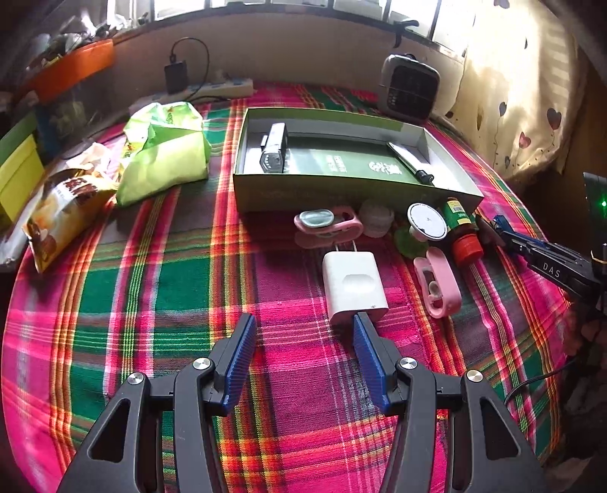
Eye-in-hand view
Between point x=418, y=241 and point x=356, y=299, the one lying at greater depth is point x=418, y=241.
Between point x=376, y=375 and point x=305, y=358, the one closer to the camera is point x=376, y=375.
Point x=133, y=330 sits 113 mm from the camera.
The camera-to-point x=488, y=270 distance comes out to 172 mm.
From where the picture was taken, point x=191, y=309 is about 128 mm away.
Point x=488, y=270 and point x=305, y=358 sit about 189 mm from each other.
